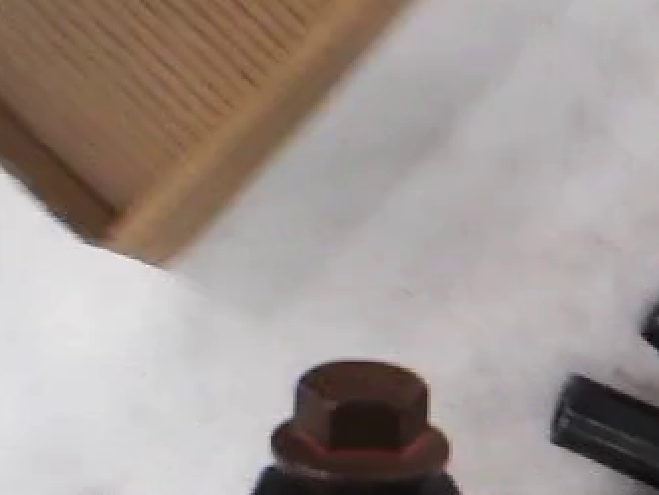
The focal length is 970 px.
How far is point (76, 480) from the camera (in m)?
0.256
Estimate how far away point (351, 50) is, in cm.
24.7
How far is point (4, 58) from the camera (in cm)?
26.7
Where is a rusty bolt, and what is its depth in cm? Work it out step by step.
Position in the image: (361, 428)
Edge pixels: (287, 421), (428, 421)
Span in the image = 428 - 287 = 141 px
True span: about 1.6 cm
Depth = focal length * true span / span in the image = 970 * 1.6 / 141 = 11.0 cm
